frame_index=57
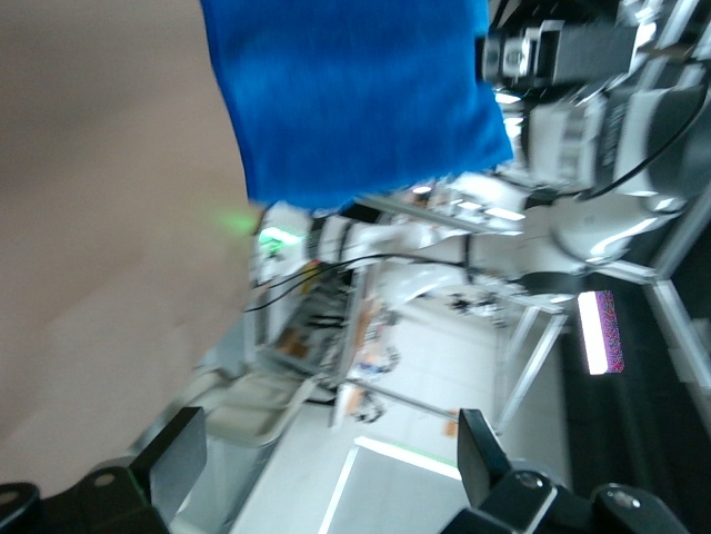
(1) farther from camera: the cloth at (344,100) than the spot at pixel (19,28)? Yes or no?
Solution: no
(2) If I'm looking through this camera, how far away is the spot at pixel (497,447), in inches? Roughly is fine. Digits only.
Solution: 5
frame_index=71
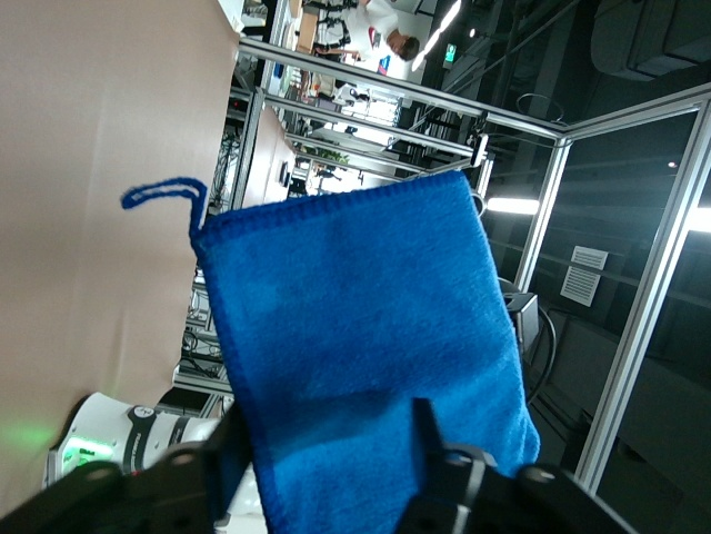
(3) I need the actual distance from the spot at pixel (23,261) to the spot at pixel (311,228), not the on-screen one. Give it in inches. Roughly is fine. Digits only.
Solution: 24
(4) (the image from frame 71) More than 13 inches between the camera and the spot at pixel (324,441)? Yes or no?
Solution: no
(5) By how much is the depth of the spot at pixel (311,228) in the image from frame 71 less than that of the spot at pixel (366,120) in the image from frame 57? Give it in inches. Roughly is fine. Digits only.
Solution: 4
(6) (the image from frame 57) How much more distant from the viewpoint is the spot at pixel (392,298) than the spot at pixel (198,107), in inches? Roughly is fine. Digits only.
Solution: 9
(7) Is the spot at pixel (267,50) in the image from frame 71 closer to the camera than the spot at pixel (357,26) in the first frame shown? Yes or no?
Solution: no
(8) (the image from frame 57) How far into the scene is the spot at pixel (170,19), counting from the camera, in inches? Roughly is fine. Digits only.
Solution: 22
